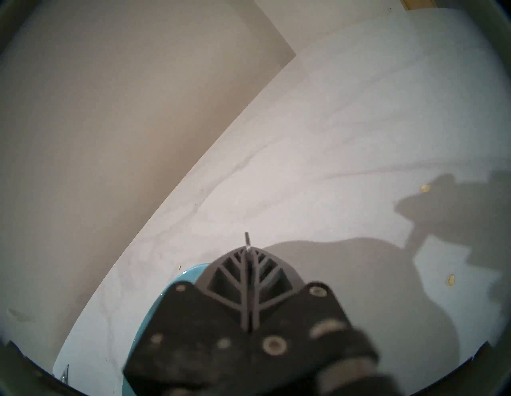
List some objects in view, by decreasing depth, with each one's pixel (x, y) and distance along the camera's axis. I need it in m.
- small metal object: [316, 291]; 0.075 m
- small metal object: [321, 327]; 0.055 m
- small metal object: [273, 345]; 0.050 m
- small metal object: [224, 343]; 0.050 m
- small metal object: [156, 338]; 0.050 m

